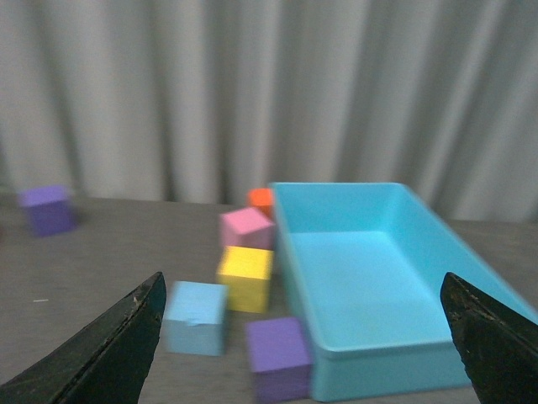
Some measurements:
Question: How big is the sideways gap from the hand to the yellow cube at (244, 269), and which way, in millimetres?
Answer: 41 millimetres left

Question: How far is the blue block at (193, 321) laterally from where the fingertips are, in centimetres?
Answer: 9.0 centimetres left

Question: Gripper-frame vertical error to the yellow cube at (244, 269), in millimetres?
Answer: 210 millimetres down

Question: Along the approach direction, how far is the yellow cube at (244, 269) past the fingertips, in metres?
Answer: 0.249 metres

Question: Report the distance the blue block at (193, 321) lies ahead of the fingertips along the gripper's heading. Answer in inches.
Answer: 6.7 inches

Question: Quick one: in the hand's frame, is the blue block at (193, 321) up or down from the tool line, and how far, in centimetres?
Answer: 21.6 centimetres down

